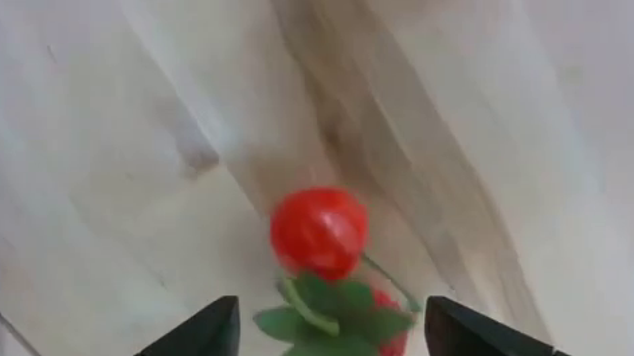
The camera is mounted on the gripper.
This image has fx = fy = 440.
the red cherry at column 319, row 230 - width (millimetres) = 25
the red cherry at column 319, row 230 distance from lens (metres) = 0.109
